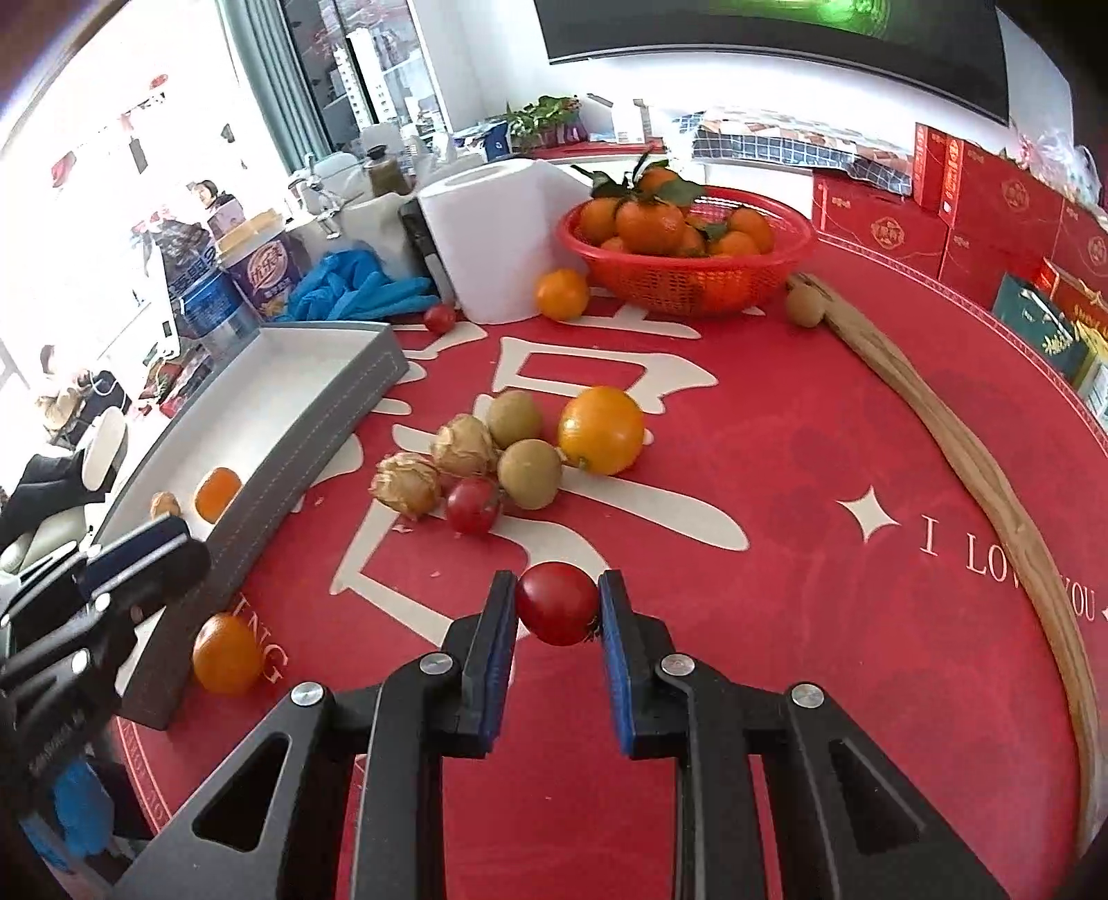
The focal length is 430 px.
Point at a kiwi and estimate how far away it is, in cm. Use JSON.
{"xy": [528, 470], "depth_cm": 15.7}
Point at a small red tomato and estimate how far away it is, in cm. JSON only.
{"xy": [555, 595], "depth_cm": 10.7}
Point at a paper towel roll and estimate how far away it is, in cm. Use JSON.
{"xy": [494, 217], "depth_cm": 21.2}
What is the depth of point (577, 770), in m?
0.106
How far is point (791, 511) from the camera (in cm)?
14.5
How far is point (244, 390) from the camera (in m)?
0.303
